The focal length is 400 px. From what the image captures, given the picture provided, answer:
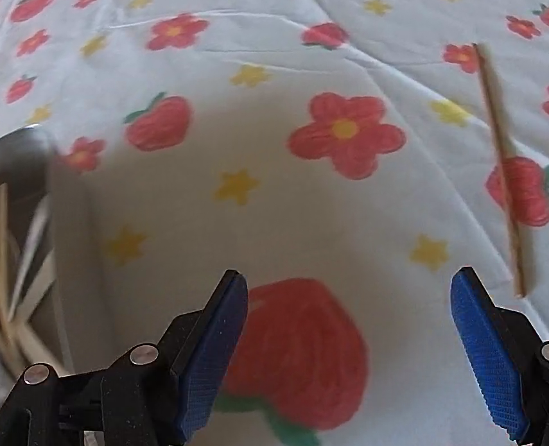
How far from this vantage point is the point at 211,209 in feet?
0.723

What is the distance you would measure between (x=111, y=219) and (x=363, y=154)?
0.513 ft

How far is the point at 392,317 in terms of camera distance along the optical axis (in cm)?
18.1

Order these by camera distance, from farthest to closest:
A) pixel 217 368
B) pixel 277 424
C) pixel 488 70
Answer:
pixel 488 70 > pixel 277 424 > pixel 217 368

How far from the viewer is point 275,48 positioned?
0.918 ft

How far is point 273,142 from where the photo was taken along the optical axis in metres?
0.237

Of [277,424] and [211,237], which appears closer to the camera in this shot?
[277,424]

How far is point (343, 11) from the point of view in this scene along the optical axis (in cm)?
29.8

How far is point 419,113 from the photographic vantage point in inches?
9.31

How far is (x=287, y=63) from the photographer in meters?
0.270

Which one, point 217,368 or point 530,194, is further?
point 530,194

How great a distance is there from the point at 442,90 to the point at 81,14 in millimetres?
373

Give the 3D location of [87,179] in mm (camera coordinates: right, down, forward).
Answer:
(-125, -25, 240)

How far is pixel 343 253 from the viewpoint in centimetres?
20.0

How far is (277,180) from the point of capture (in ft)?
0.736

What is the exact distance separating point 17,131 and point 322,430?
0.227 meters

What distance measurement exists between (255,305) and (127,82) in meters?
0.202

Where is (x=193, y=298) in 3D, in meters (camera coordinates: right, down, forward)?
(-0.042, 0.039, 0.198)

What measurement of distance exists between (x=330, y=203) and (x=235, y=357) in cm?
9.6

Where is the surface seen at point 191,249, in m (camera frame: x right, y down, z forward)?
(-0.045, 0.015, 0.210)

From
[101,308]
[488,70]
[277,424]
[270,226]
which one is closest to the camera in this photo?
[277,424]

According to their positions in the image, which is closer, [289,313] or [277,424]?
[277,424]

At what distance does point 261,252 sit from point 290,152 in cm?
6.5
